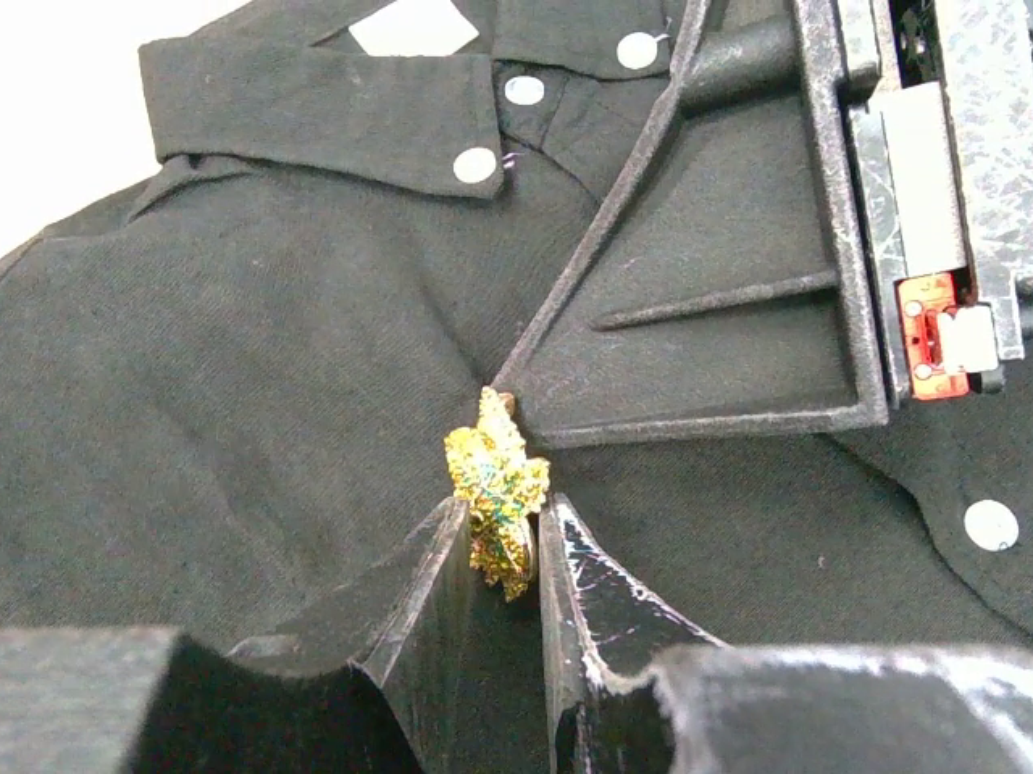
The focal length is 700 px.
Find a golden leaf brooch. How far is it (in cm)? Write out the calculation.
Position in the image: (497, 486)
Edge pixels: (480, 393), (527, 588)
Size in pixels = √((527 - 480)² + (588 - 393)²) = 201 px
Physical size ≈ 4.1 cm
Depth = focal length × physical size / size in pixels = 700 × 4.1 / 201 = 14.3 cm
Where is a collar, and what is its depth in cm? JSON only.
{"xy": [315, 105], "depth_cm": 19.8}
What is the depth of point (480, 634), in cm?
14.5
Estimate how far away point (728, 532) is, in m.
0.156
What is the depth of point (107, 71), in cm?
21.3
